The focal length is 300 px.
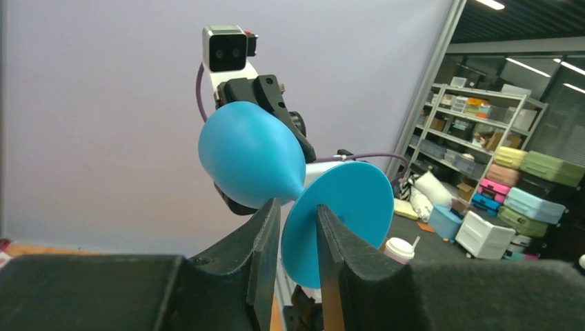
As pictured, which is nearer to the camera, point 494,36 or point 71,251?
point 71,251

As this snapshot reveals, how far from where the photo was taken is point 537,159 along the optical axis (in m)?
3.32

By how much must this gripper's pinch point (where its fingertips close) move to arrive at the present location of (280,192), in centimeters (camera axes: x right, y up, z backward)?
(-1.1, 0.3, -4.7)

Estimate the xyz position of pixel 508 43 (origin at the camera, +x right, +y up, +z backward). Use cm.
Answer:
(304.6, 180.1, -424.6)

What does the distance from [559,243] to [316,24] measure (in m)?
4.06

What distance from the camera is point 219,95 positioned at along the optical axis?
303 mm

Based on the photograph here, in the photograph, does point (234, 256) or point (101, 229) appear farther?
point (101, 229)

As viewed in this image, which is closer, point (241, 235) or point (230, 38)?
point (241, 235)

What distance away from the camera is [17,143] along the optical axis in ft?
2.30

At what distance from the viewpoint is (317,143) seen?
0.86 metres

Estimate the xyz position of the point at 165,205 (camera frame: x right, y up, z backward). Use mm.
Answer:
(-371, -103, -833)

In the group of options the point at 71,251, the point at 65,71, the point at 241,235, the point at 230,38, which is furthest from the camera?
the point at 71,251

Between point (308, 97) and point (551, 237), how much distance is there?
156.76 inches

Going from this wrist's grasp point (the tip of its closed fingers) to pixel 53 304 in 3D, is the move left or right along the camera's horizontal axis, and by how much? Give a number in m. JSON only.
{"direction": "left", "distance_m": 0.024}

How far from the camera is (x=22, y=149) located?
0.71 m

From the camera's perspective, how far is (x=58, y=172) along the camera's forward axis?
29.25 inches

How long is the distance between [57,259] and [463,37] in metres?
5.71

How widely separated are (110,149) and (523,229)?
12.961 feet

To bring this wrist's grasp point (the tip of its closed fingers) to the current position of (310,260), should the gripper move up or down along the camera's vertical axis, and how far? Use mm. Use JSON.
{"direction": "down", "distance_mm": 29}

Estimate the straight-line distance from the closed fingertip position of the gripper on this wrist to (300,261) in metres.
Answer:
0.03

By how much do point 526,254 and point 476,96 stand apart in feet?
7.27

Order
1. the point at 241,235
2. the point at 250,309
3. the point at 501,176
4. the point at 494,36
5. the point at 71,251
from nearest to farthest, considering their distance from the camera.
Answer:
the point at 250,309 < the point at 241,235 < the point at 71,251 < the point at 501,176 < the point at 494,36

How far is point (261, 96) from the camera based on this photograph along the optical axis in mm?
303

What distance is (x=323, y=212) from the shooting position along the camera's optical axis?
0.12 m

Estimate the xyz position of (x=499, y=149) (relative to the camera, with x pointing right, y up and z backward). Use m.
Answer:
(2.528, 0.233, -3.704)

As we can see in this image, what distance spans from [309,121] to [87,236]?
69.5cm

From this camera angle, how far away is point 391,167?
0.93 metres
